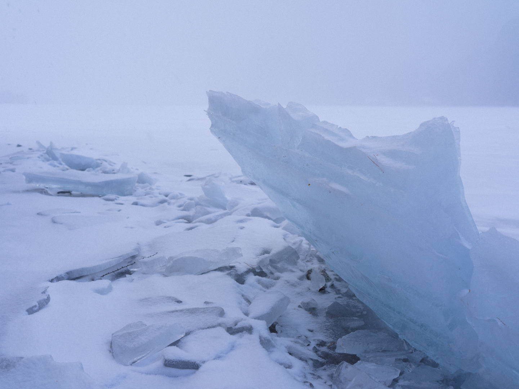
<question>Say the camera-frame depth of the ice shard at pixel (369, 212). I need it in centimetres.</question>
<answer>~111.0 cm.</answer>
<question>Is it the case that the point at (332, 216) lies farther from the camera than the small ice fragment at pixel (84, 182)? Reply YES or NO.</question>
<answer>NO.</answer>
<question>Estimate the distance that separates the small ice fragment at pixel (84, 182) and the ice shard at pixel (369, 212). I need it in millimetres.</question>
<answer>~1855 mm.</answer>
